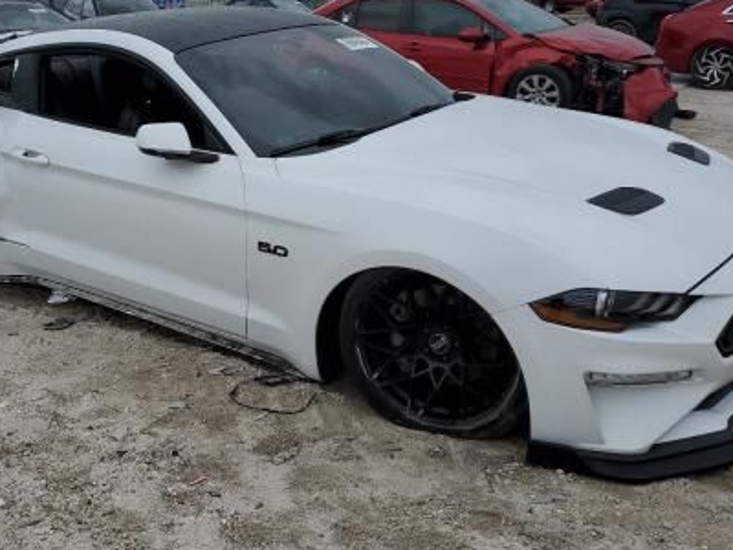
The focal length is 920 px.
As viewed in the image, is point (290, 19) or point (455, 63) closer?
point (290, 19)

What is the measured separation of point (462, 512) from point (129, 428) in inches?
52.5

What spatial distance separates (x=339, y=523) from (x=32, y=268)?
234 cm

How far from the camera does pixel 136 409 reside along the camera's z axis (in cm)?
367

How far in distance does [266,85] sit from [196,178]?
21.5 inches

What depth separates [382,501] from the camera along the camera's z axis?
120 inches

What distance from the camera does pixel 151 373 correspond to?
3.99 m

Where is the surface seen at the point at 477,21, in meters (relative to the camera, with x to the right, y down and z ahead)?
(1.13, -2.59, 9.42)

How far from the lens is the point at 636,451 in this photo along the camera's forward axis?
9.96 ft

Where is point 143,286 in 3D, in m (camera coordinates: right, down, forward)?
(-0.97, 0.05, 3.98)

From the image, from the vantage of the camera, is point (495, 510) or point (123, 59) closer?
point (495, 510)

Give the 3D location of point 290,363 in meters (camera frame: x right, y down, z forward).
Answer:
(-0.30, 0.35, 3.70)

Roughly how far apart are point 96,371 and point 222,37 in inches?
62.7

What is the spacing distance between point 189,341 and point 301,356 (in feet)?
2.92

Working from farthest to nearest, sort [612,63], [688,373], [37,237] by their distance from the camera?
1. [612,63]
2. [37,237]
3. [688,373]

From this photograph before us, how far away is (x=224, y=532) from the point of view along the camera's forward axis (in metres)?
2.90

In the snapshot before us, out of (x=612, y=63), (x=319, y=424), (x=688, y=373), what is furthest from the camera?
(x=612, y=63)

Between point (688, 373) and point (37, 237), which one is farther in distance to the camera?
point (37, 237)

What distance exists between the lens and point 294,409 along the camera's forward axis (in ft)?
12.1

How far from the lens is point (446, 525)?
294 cm

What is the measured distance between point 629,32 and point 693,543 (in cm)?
1613

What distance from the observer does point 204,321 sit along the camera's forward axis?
151 inches

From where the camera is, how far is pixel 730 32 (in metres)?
12.7
